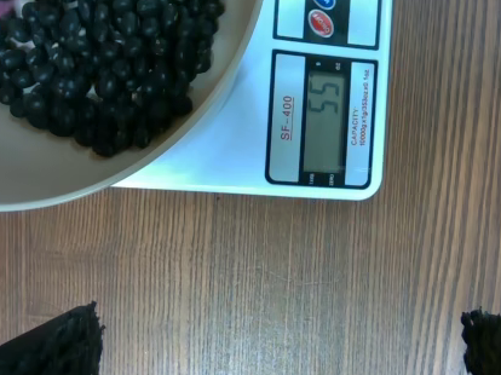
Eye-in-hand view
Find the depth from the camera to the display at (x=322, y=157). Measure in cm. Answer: 20.3 cm
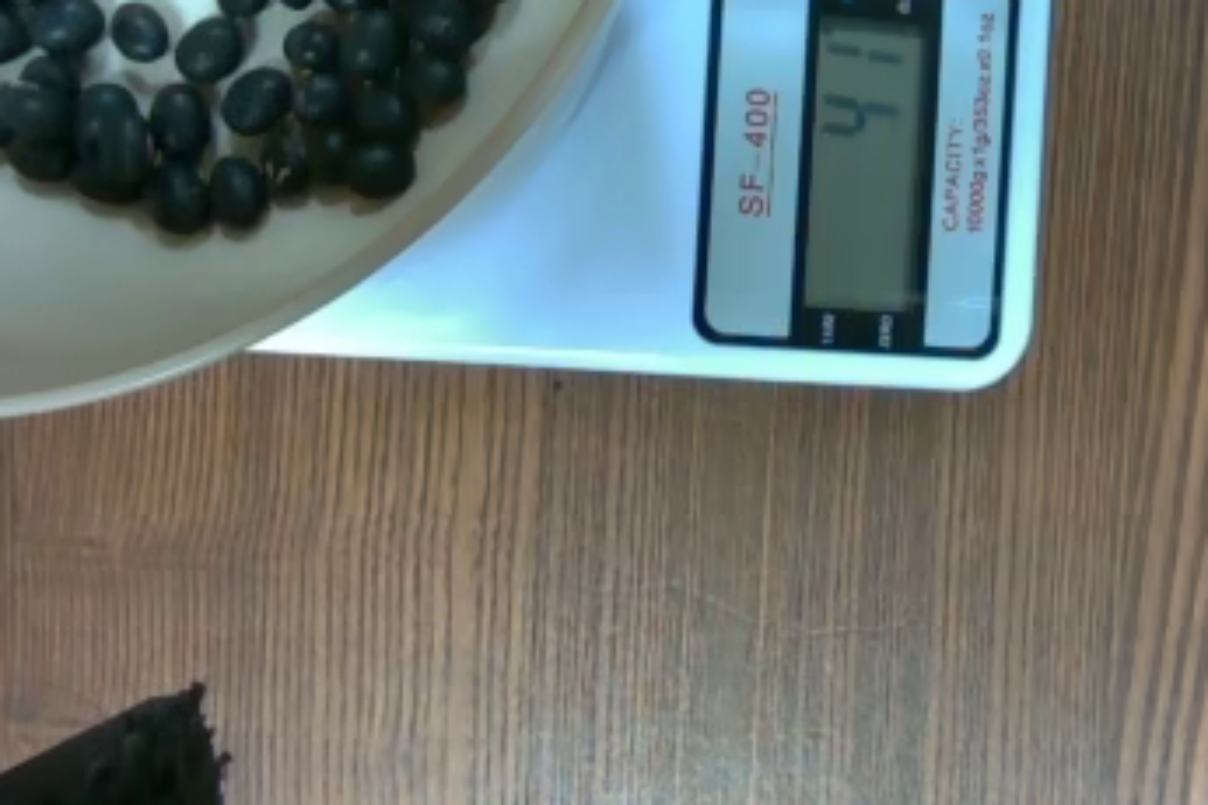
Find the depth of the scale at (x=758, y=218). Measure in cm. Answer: 20.0 cm
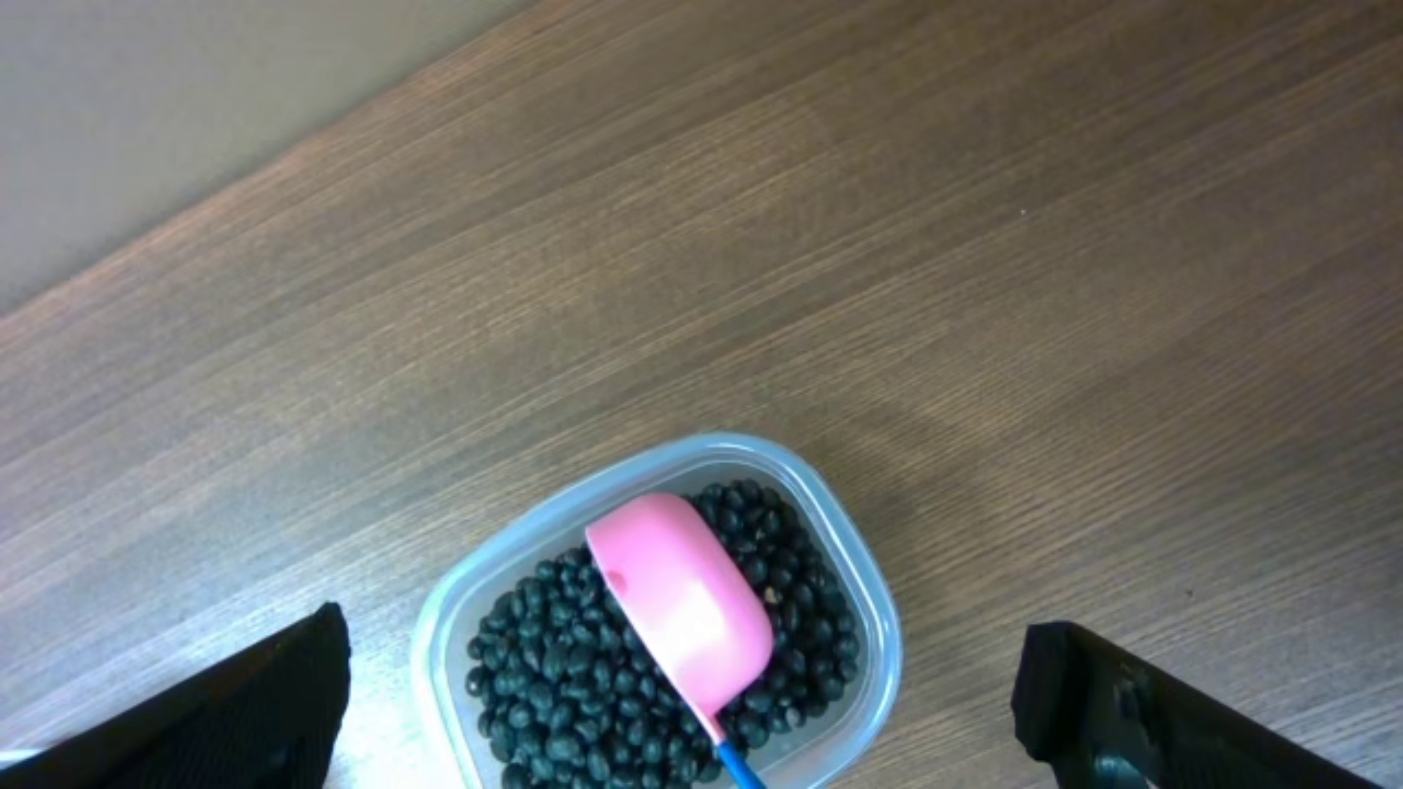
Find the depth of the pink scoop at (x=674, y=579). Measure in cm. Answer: 21.4 cm
